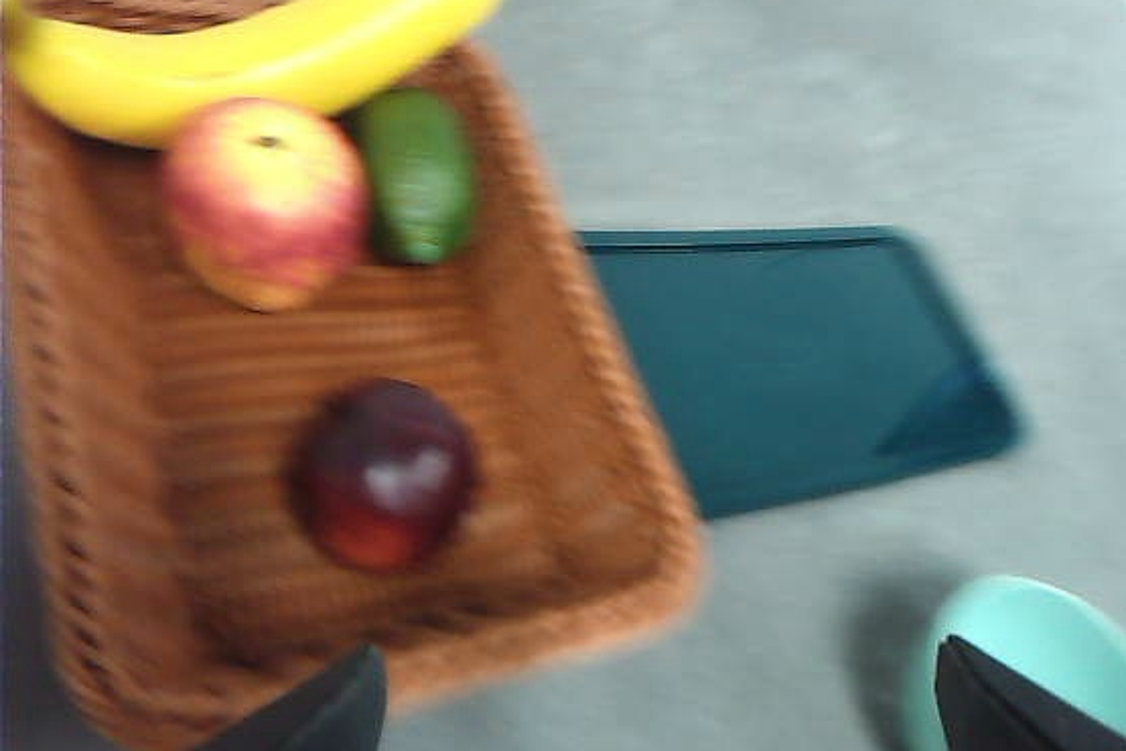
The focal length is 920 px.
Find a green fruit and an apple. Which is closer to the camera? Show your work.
Green fruit: pixel (420, 171), depth: about 36.9 cm
Apple: pixel (266, 201), depth: about 31.8 cm
Compare the depths: 31.8 < 36.9
Closer to the camera: apple
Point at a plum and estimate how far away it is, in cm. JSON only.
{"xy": [382, 475], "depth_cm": 29.1}
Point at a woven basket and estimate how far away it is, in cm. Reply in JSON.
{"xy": [611, 467], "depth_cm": 35.1}
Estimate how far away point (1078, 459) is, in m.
0.547
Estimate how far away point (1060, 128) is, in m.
0.756
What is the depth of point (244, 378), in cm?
34.9
